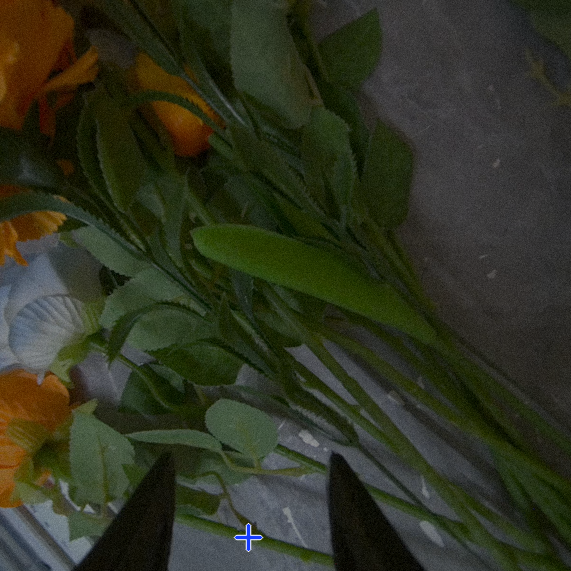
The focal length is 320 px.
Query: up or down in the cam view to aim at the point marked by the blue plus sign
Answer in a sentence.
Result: Per the wrist feed, pointing the jaws at the point marked by the blue plus sign needs a move down.
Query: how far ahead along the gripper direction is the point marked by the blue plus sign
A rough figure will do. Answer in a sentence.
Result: The forward distance from the fingertips along the tool axis to the point marked by the blue plus sign is 5 cm.
